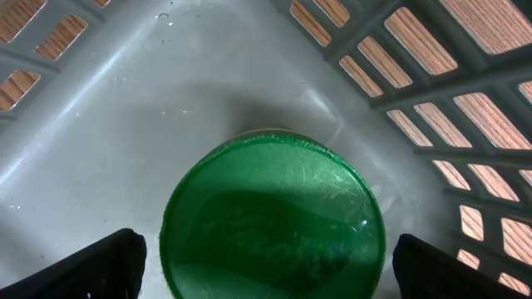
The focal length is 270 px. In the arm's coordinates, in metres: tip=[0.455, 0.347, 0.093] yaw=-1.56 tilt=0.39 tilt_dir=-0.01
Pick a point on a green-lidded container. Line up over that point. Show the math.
Green-lidded container: at (272, 232)
Spot straight below the gripper: (264, 245)
Error right in the image ≈ 0.002 m
Error up in the image ≈ 0.012 m
Image right, in the arm's axes = (cos(yaw), sin(yaw)) = (cos(-1.56), sin(-1.56)) = (0.011, -1.000)
Image up, in the arm's axes = (-sin(yaw), cos(yaw)) = (1.000, 0.011)
Move = error right · image right + error up · image up = 0.002 · (0.011, -1.000) + 0.012 · (1.000, 0.011) = (0.012, -0.002) m
Target = tip + move = (0.455, 0.347) + (0.012, -0.002) = (0.467, 0.345) m
Distance to move = √(0.012² + (-0.002)²) = 0.012 m
Lined up before the move (within 0.02 m)? 0.012 < 0.02, so yes
